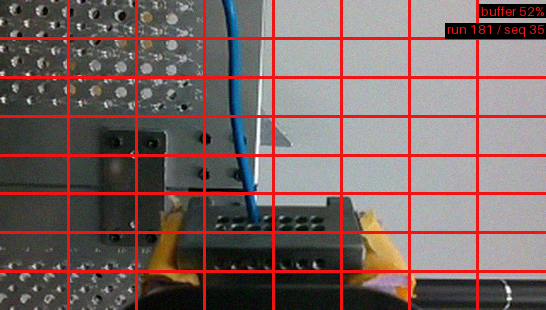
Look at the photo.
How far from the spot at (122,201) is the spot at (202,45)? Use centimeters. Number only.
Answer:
14.6
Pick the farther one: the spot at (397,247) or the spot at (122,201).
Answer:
spot at (397,247)
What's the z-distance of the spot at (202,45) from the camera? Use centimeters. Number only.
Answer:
41.8
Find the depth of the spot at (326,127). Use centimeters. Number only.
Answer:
46.1
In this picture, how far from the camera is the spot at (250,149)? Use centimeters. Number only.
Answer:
43.6
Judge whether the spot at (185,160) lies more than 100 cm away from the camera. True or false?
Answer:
False
